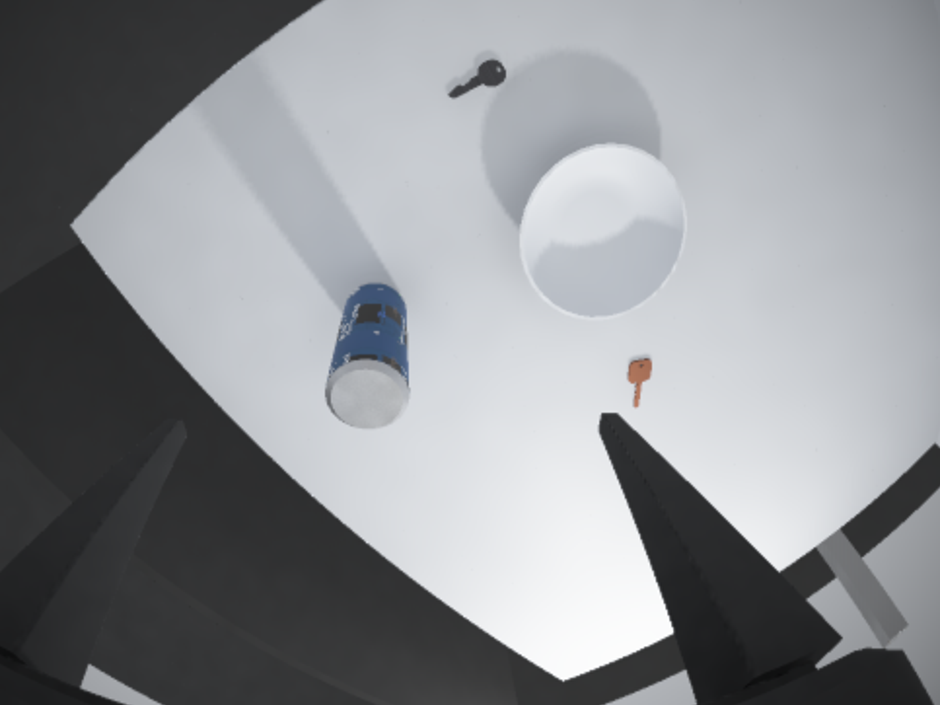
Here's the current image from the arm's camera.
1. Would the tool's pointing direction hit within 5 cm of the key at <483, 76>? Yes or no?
no
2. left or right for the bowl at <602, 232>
Confirmed: right.
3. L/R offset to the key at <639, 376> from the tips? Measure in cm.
22.8 cm right, approximately.
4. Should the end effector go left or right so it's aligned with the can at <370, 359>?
Going by the photo, left.
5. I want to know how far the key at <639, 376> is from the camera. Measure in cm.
Maybe 46.2 cm.
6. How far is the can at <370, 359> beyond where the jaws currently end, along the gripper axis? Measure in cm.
That'd be 16.6 cm.
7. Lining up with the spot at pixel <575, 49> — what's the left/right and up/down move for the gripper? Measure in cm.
Move 12.9 cm right and 12.0 cm up to align with the spot at pixel <575, 49>.
